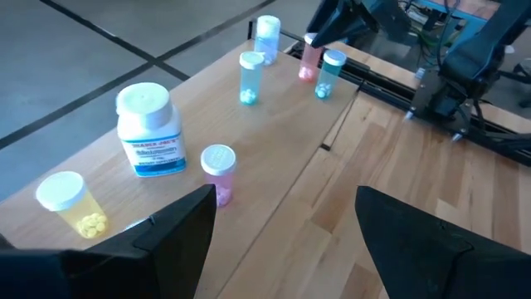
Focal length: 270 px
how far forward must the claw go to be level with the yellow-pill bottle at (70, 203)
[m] About 0.057 m
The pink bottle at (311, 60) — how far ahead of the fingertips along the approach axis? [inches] About 12.7 in
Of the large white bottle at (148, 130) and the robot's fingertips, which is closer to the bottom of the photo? The robot's fingertips
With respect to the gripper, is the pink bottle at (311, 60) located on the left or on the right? Right
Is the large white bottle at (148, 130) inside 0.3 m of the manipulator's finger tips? Yes
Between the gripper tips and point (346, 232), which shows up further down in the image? Point (346, 232)
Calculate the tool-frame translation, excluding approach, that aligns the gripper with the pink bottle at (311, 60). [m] Right: 0.054 m, then up: 0.047 m
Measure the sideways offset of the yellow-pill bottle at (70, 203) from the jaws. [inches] Left: 5.5 in
